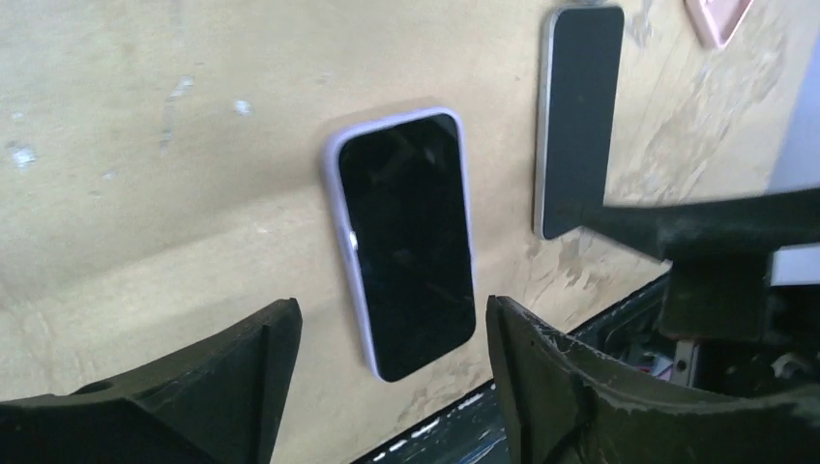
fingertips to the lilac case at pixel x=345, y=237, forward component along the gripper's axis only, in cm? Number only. 5.2
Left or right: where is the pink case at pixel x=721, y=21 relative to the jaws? right
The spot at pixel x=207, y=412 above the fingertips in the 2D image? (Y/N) N.
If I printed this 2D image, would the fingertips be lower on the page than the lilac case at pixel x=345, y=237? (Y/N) Y.
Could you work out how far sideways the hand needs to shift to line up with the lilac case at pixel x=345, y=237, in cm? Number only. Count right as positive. -2.6
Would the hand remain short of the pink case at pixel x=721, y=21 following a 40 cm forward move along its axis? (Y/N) N.
